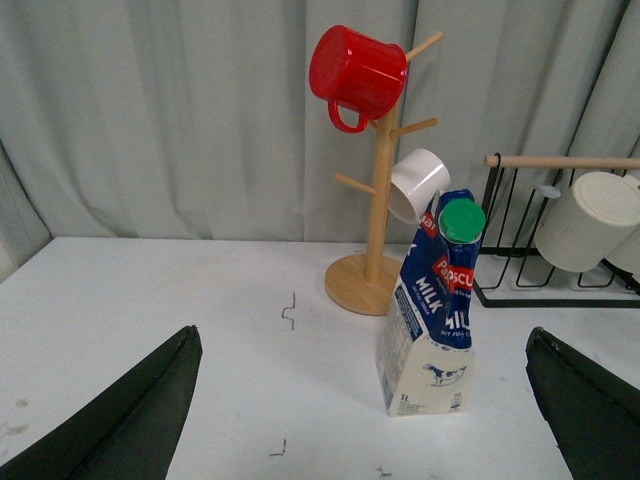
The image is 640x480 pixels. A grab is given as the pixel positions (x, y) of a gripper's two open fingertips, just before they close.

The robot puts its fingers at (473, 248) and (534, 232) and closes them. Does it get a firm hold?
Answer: No

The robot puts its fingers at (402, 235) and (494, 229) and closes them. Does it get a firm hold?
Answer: Yes

